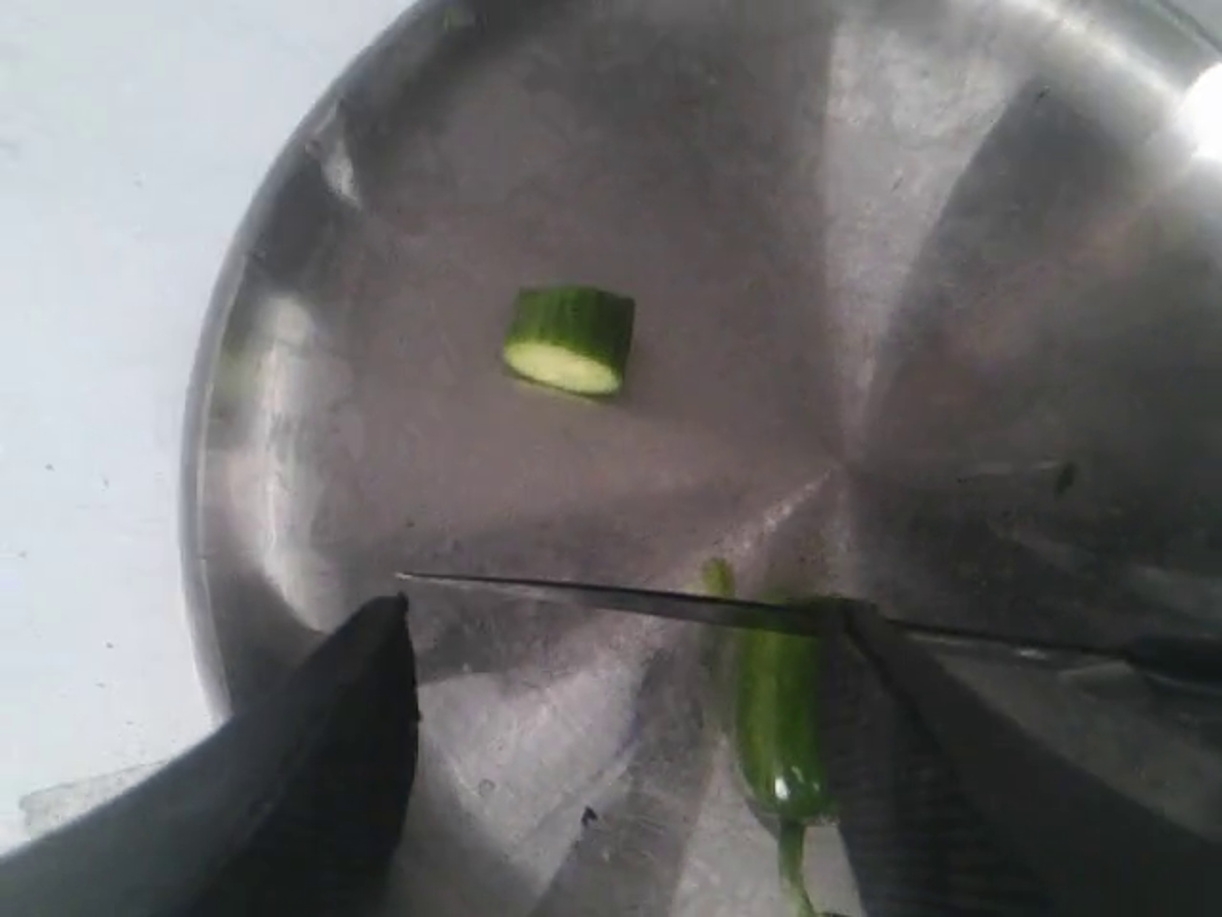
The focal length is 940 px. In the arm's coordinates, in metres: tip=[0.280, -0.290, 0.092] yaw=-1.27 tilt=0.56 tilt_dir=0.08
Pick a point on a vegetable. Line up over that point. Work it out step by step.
Vegetable: pixel (776, 711)
Spot straight below the gripper: (576, 643)
Error right in the image ≈ 0.032 m
Error up in the image ≈ -0.010 m
Image right, in the arm's axes = (cos(yaw), sin(yaw)) = (cos(-1.27), sin(-1.27)) = (0.296, -0.955)
Image up, in the arm's axes = (-sin(yaw), cos(yaw)) = (0.955, 0.296)
Move = error right * image right + error up * image up = 0.032 * (0.296, -0.955) + (-0.010) * (0.955, 0.296) = (0.000, -0.034) m
Target = tip + move = (0.280, -0.290) + (0.000, -0.034) = (0.280, -0.324) m
Distance to move = sqrt(0.000^2 + (-0.034)^2) = 0.034 m
Already lined up (within 0.02 m)? 0.034 >= 0.02, so no
